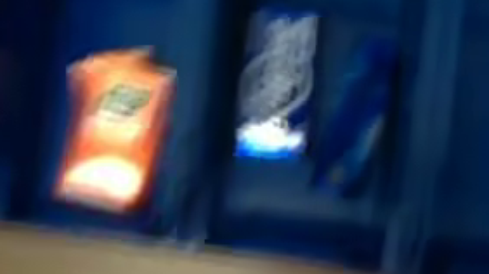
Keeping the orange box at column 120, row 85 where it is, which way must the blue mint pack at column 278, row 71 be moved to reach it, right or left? Left
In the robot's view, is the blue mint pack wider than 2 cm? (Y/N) Y
